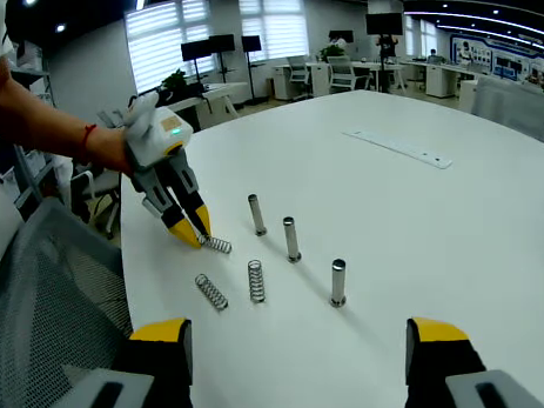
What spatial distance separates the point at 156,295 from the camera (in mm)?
276

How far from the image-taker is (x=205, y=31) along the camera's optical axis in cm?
371.6

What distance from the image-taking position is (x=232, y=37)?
12.680 ft

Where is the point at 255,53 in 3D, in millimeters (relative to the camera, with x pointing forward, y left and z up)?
(4382, 411, 3057)

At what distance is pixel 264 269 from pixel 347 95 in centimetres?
106.4

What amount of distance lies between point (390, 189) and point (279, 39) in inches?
210.92

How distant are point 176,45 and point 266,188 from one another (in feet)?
15.14

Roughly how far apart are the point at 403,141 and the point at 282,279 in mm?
479

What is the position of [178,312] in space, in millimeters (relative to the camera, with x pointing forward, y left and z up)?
(252, 111, -123)

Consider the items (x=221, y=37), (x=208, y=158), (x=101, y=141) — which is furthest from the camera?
(x=221, y=37)

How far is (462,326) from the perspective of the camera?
6.57 inches

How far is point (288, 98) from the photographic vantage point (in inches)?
180.68

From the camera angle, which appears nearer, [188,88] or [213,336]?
[213,336]

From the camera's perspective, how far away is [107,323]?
24.2 cm

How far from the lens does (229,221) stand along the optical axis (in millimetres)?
382

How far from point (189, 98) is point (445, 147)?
7.083 feet

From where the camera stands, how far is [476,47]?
4.20 metres

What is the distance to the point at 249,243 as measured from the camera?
0.33m

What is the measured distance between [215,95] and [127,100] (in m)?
2.64

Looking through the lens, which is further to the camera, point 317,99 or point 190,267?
point 317,99

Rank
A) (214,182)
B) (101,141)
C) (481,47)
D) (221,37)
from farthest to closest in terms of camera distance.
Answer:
(481,47), (221,37), (214,182), (101,141)

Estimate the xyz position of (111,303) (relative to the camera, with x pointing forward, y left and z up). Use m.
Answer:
(0.275, 0.231, -0.137)

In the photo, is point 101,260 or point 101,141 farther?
point 101,260
